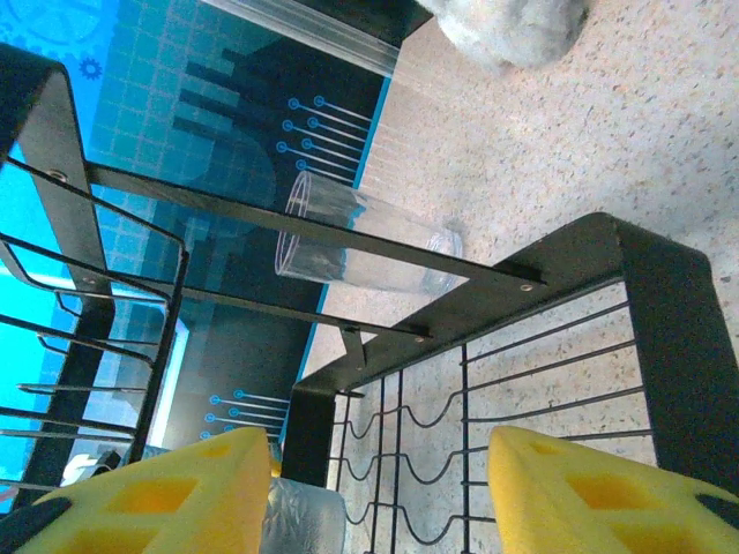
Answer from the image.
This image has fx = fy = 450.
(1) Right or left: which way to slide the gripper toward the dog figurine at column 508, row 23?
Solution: Right, no doubt.
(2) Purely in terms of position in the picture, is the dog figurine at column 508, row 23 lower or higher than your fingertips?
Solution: The dog figurine at column 508, row 23 is higher in the picture.
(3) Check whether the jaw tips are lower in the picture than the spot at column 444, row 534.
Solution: No.
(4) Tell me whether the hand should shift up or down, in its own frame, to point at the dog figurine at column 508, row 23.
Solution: Move up.
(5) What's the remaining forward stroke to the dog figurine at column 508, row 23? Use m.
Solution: 0.282 m ahead.
